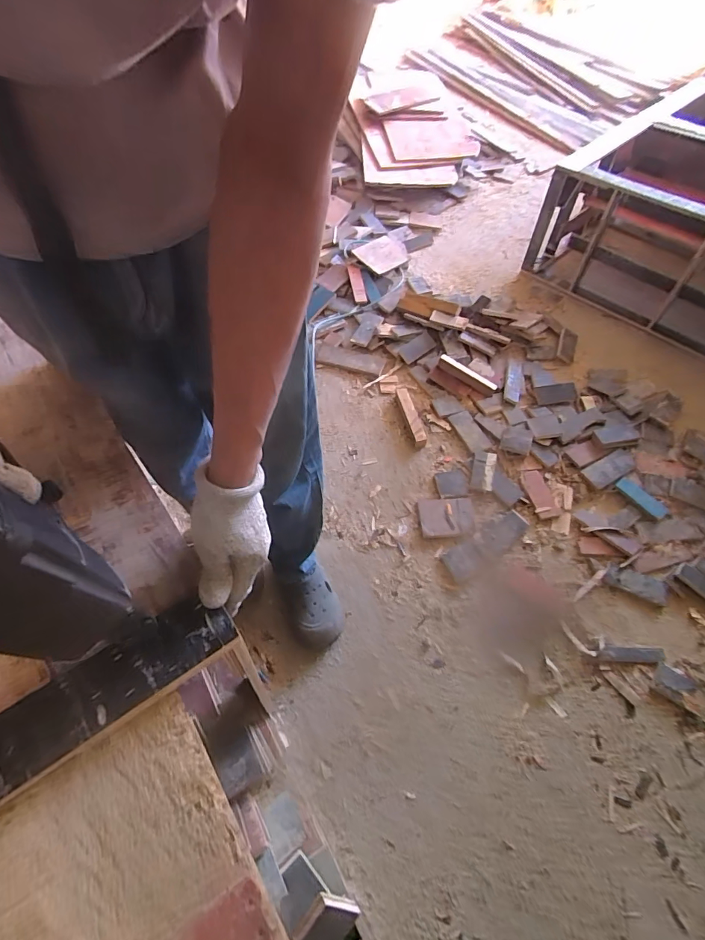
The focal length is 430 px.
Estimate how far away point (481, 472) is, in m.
1.25
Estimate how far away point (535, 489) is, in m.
1.22
